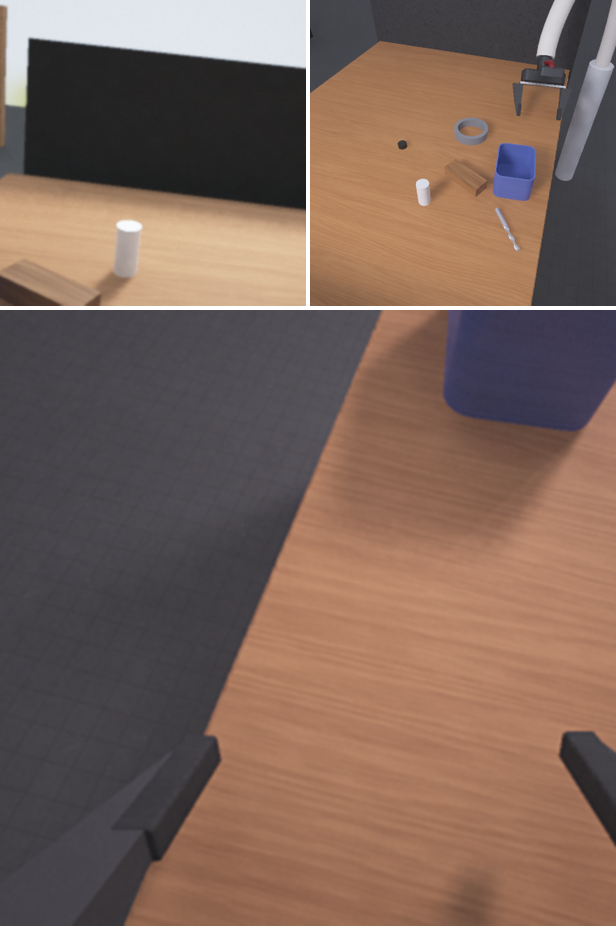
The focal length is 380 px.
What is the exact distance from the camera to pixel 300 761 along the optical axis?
0.15 metres

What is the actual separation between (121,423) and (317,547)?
1.11 metres

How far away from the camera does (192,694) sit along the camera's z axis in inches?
31.44

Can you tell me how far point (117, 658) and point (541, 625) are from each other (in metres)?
0.83

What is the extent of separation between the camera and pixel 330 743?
0.15m

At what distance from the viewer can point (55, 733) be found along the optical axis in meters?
0.81

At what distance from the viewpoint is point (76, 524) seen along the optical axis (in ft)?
3.23

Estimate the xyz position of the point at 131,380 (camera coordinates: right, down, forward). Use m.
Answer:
(-0.440, -0.627, 1.148)

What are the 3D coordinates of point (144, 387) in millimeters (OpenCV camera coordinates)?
(-403, -605, 1134)

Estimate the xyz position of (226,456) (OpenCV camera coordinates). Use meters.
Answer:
(-0.180, -0.399, 1.017)

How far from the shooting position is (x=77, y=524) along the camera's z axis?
0.98 m

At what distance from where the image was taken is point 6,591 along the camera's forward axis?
0.94 m

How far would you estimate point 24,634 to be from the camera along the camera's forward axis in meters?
0.89

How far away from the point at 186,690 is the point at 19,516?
571 mm

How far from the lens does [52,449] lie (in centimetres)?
107.7

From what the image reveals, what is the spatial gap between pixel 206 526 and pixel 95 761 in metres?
0.51
